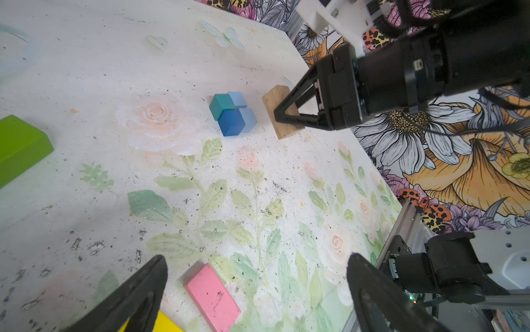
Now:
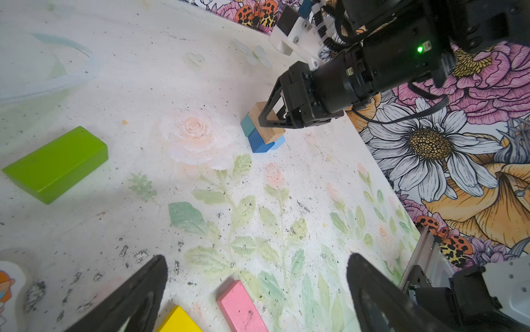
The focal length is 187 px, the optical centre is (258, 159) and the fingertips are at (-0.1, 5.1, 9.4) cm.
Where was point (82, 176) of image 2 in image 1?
[23, 170]
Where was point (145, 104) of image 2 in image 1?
[97, 91]
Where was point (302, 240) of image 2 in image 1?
[279, 220]
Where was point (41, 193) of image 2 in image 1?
out of view
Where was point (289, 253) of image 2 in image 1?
[264, 234]
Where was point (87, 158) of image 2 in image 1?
[21, 149]
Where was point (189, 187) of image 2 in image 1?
[152, 174]
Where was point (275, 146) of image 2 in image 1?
[246, 128]
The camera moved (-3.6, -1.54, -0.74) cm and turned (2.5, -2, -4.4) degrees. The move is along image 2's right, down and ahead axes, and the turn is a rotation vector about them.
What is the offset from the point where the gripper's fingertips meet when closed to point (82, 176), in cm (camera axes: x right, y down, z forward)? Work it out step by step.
Match in image 1: (23, 170)
Lens distortion: small
Without the rotation = (23, 170) rotated by (-2.5, 2, 4.4) degrees = (38, 160)
Shift in x = 38 - 82 = -44 px
Pixels from centre = 38 - 258 = -220 px
Depth = (focal length * move right - pixels from centre * move ahead) / shift = (187 * (-3.6) - (-220) * (-0.74)) / (-44) = (-673.2 - 162.8) / (-44) = -836 / (-44) = 19.0 cm
Right of the camera = (x - centre x) * depth / focal length = (82 - 258) * 19.0 / 187 = -17.9 cm
Down from the camera = (y - centre y) * depth / focal length = (176 - 159) * 19.0 / 187 = 1.7 cm
Offset = (right, down, depth) - fingertips = (-17.9, 1.7, 19.0) - (-0.1, 5.1, 9.4) = (-17.8, -3.4, 9.6) cm
Between the fingers? no
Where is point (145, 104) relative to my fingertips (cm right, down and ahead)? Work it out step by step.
Match in image 1: (97, 91)
Lens distortion: small
Without the rotation = (97, 91) rotated by (-2.5, 2, 4.4) degrees = (115, 91)
Shift in x = 115 - 145 = -30 px
Pixels from centre = 115 - 258 = -143 px
Depth = (focal length * move right - pixels from centre * move ahead) / shift = (187 * (-3.6) - (-143) * (-0.74)) / (-30) = (-673.2 - 105.82) / (-30) = -779.02 / (-30) = 26.0 cm
Right of the camera ~ -15.8 cm
Down from the camera ~ -7.2 cm
Offset = (right, down, depth) - fingertips = (-15.8, -7.2, 26.0) - (-0.1, 5.1, 9.4) = (-15.7, -12.3, 16.6) cm
Between the fingers? no
